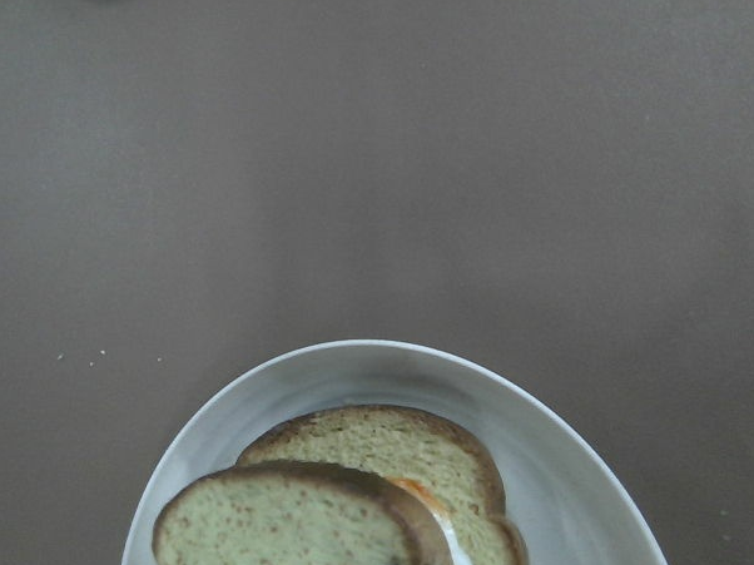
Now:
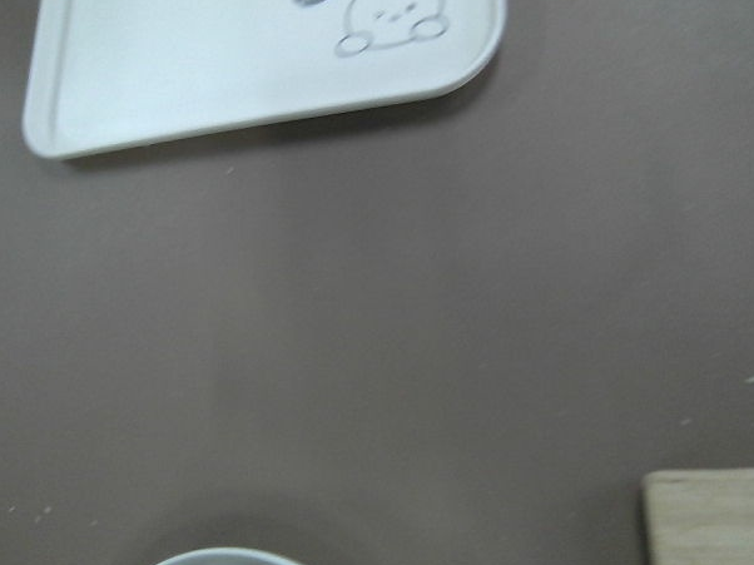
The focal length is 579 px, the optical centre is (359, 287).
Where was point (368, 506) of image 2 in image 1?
[506, 299]
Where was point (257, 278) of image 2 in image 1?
[351, 65]
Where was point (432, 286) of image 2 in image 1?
[577, 39]
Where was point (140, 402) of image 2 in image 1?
[212, 221]
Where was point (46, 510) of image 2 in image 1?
[101, 354]
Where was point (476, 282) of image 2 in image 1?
[635, 26]
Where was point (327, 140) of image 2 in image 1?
out of view
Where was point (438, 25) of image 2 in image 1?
out of view
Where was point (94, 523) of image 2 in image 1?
[159, 361]
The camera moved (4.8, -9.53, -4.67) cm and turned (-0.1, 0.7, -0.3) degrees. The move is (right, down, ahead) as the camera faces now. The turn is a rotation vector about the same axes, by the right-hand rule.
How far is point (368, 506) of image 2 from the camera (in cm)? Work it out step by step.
In image 1: (506, 299)
Lens distortion: small
Corrected for the turn = (506, 299) rotated by (0.1, -0.7, 0.3) degrees = (498, 299)
Disparity in y = 299 - 506 = -207 px
Pixels from centre = 299 - 287 = 12 px
Depth = (focal length * move down - pixels from centre * move ahead) / disparity = (579 * (-9.53) - 12 * (-4.67)) / (-207) = (-5517.87 - (-56.04)) / (-207) = -5461.83 / (-207) = 26.4 cm
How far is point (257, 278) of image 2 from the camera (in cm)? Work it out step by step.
In image 1: (351, 65)
Lens distortion: small
Corrected for the turn = (351, 65) rotated by (0.1, -0.7, 0.3) degrees = (345, 64)
Disparity in y = 64 - 278 = -214 px
Pixels from centre = 64 - 287 = -223 px
Depth = (focal length * move down - pixels from centre * move ahead) / disparity = (579 * (-9.53) - (-223) * (-4.67)) / (-214) = (-5517.87 - 1041.41) / (-214) = -6559.28 / (-214) = 30.7 cm
